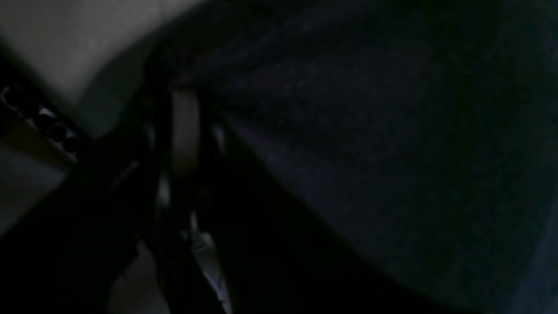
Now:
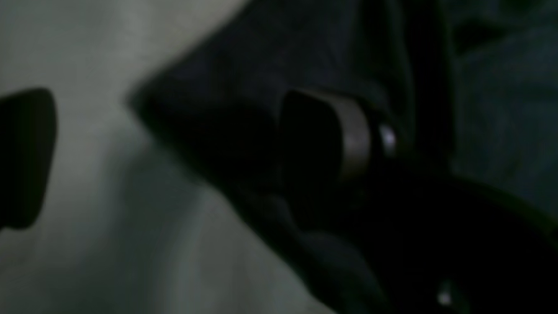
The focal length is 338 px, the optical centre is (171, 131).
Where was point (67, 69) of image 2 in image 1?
out of view
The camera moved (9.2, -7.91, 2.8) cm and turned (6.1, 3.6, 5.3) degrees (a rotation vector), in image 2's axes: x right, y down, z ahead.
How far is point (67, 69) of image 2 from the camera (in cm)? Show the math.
Same point in image 1: out of view, so can't triangulate
Depth ≈ 12.7 cm
